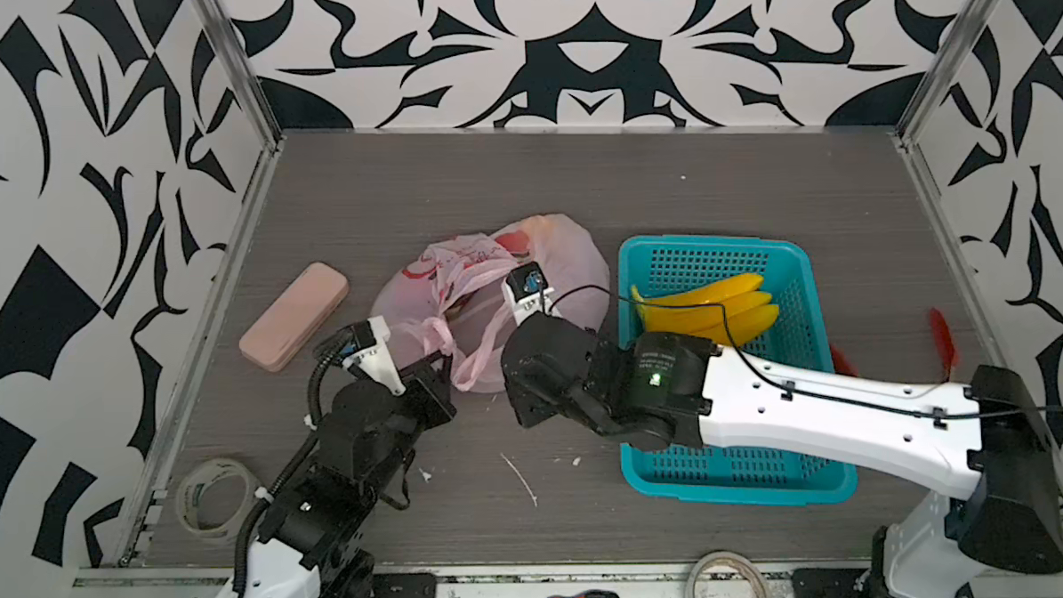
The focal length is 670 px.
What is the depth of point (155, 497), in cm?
85.5
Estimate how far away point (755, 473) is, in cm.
85.1
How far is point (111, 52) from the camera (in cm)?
85.8
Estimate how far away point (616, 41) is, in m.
1.162
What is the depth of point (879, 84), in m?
1.214
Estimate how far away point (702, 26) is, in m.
1.126
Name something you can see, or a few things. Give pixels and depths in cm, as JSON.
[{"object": "pink case", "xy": [277, 335], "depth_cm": 94.4}, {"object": "tape roll left side", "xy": [201, 472], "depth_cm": 81.4}]
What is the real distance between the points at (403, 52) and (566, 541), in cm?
80.0
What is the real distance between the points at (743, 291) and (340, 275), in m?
0.596
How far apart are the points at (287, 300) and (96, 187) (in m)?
0.280
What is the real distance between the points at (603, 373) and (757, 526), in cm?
42.0
